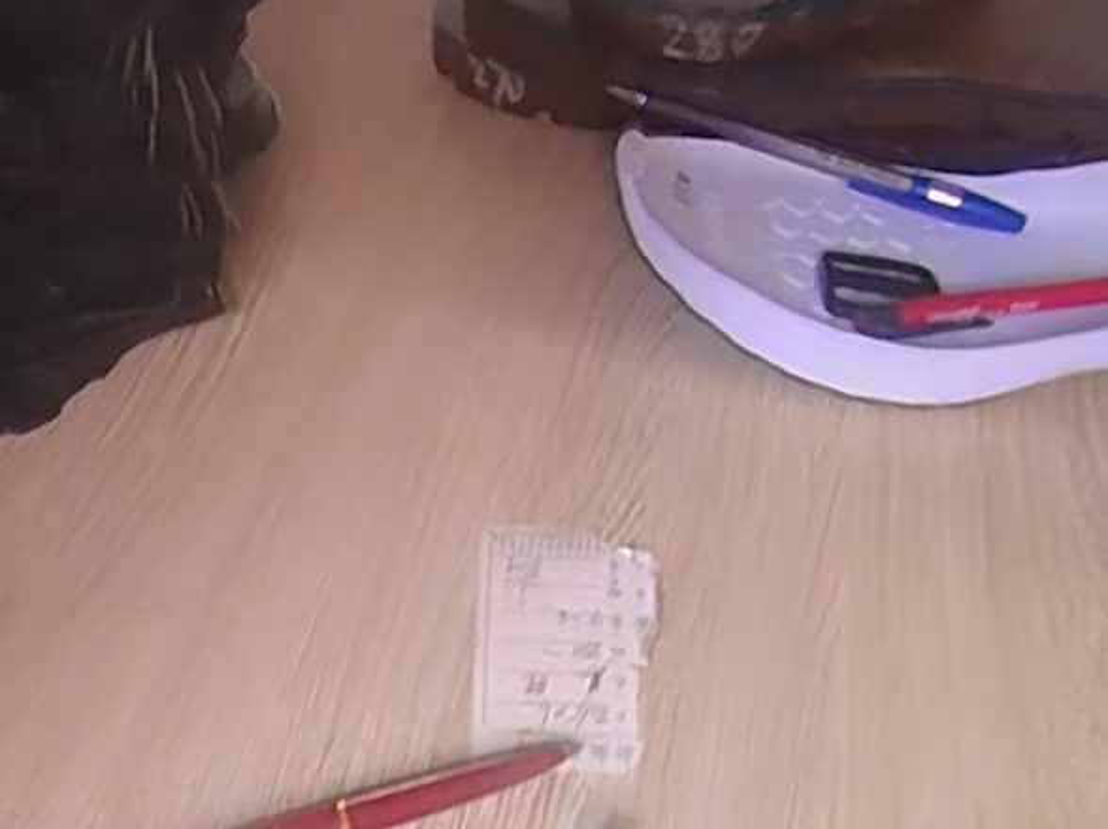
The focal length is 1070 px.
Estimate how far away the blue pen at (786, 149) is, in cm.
37.0
